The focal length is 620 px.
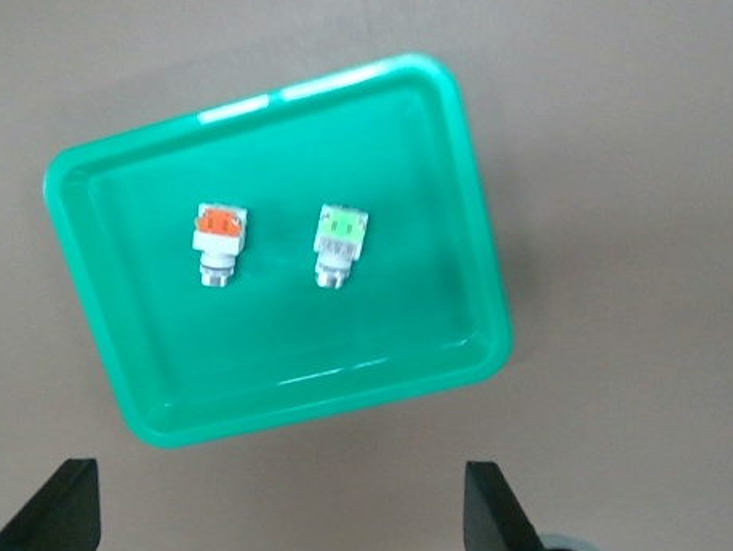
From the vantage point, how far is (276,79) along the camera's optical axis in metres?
0.477

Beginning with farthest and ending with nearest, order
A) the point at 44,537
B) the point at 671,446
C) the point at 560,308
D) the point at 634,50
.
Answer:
the point at 671,446 > the point at 560,308 > the point at 634,50 > the point at 44,537

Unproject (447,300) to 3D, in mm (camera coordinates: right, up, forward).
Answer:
(66, -20, 525)

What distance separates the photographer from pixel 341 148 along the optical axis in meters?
0.490

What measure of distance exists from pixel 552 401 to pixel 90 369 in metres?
0.407

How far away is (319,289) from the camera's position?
0.522m

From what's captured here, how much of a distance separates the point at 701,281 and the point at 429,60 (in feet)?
0.949

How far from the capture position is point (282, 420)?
1.717ft

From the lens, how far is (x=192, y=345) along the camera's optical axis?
534 millimetres

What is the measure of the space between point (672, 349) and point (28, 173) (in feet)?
1.837

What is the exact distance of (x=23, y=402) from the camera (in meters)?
0.548

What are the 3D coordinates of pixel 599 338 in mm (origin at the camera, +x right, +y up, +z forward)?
(194, -52, 538)

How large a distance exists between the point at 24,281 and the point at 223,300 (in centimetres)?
17.5

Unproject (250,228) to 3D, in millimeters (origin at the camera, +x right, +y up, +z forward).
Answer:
(-96, 39, 507)

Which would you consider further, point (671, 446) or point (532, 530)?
point (671, 446)

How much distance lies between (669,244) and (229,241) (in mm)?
354

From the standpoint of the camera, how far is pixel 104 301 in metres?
0.499

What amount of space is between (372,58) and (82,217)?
0.265 m

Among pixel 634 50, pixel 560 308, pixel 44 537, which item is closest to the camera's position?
pixel 44 537

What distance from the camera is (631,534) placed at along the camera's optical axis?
589 mm

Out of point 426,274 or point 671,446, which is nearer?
point 426,274

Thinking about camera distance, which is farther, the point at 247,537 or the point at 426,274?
the point at 247,537

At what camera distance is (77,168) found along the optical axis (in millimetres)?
468
